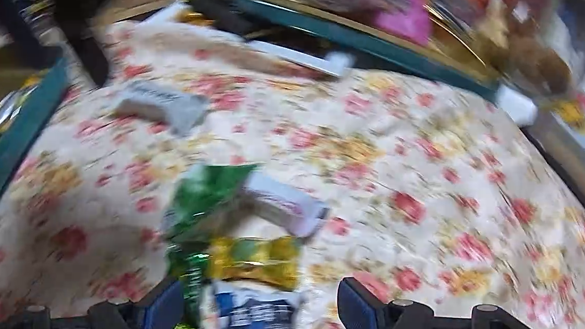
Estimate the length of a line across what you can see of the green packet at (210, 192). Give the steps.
Physical size: about 4.8 cm
Opposite edges: (188, 242), (223, 165)
Size in pixels = sqrt((223 - 188)^2 + (242 - 165)^2) = 85 px
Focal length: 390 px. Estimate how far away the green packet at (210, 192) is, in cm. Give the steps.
Depth = focal length * physical size / size in pixels = 390 * 4.8 / 85 = 22.0 cm
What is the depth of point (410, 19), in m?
0.328
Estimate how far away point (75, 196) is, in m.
0.241
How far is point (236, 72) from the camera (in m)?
0.342
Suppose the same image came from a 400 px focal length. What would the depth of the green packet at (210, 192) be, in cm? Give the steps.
Depth = focal length * physical size / size in pixels = 400 * 4.8 / 85 = 22.6 cm
